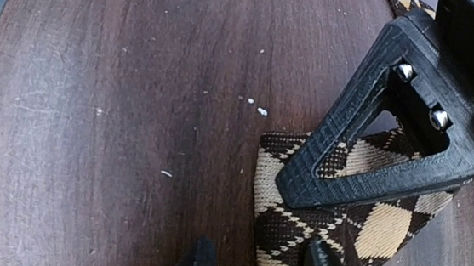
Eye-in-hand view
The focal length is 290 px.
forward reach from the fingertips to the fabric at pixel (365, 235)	2.3 cm
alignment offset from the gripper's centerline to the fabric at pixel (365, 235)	5.3 cm right / 2.7 cm down
